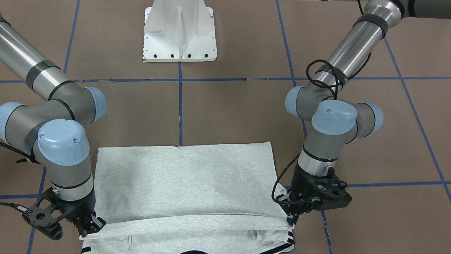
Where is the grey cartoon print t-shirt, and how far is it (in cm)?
(160, 208), 80.4 cm
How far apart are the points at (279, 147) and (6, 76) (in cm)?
93.6
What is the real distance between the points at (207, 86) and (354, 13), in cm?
72.4
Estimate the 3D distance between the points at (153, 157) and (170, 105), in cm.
20.1
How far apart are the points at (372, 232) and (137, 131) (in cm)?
74.5
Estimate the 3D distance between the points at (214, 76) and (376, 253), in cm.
72.9
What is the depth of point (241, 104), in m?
0.97
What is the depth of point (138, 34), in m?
1.07
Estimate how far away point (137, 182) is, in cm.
82.9
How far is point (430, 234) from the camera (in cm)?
81.4
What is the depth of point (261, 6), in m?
1.18
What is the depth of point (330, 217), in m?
0.82
